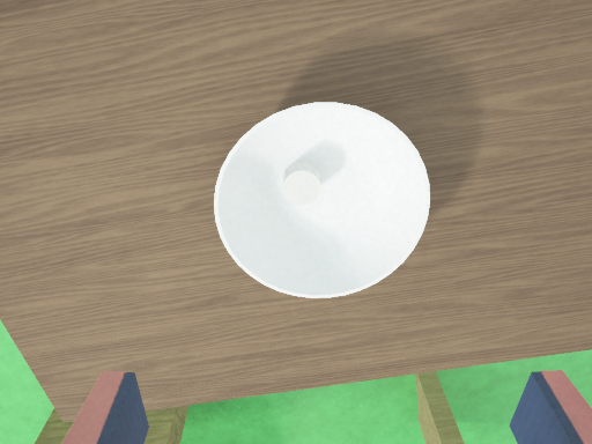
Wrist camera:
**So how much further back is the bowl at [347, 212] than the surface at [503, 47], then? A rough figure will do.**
55 mm.

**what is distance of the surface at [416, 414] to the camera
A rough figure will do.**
1783 mm.

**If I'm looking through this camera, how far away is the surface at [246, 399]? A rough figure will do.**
1724 mm.

